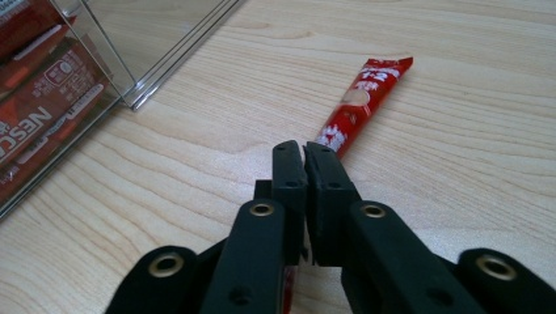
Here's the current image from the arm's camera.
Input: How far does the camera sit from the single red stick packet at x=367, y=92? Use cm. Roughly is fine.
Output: Approximately 14cm.
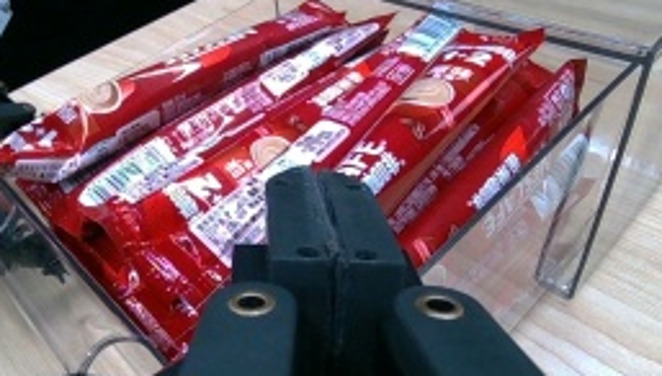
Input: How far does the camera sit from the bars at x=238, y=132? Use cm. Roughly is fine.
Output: Approximately 18cm.
